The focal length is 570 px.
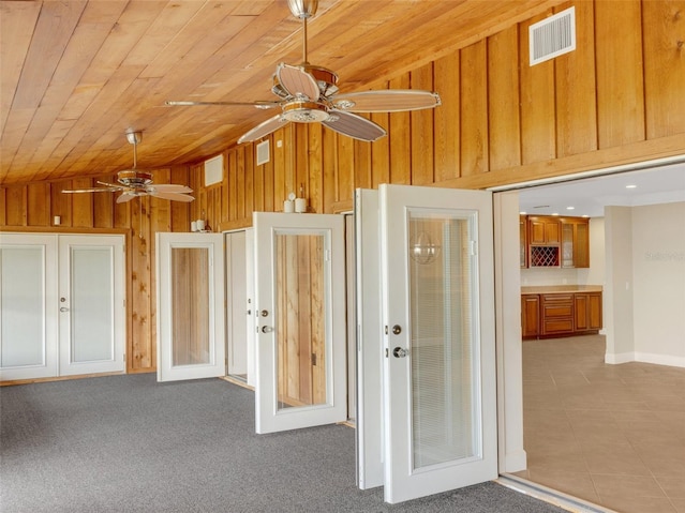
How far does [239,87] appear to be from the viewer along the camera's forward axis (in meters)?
4.26

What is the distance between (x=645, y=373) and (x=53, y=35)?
7.60 m

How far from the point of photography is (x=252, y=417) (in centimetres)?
561

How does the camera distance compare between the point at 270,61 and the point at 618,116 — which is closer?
the point at 618,116

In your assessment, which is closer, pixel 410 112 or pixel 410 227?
pixel 410 227

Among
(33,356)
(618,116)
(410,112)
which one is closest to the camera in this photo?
(618,116)

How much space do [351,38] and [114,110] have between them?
205 centimetres

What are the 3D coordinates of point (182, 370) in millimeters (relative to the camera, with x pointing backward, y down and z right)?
(-7467, 1476, -2075)

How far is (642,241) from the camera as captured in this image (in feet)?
27.9

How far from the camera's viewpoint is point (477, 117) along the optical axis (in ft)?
12.6

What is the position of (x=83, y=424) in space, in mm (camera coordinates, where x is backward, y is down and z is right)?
(-5448, 1595, -2458)

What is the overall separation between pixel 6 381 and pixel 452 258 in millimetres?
6614

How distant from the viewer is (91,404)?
6.33m

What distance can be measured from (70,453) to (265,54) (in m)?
3.42

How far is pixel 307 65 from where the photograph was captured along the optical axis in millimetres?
2483

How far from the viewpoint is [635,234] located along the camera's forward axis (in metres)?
8.60

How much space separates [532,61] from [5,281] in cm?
717

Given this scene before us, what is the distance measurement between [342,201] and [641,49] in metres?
2.80

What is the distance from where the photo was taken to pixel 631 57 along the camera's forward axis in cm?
299

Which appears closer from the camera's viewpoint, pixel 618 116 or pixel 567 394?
pixel 618 116

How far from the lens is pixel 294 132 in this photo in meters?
5.98

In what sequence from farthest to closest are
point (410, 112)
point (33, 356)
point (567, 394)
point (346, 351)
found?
point (33, 356), point (567, 394), point (346, 351), point (410, 112)

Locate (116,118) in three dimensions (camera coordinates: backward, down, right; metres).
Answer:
(-4.76, -1.14, -1.87)
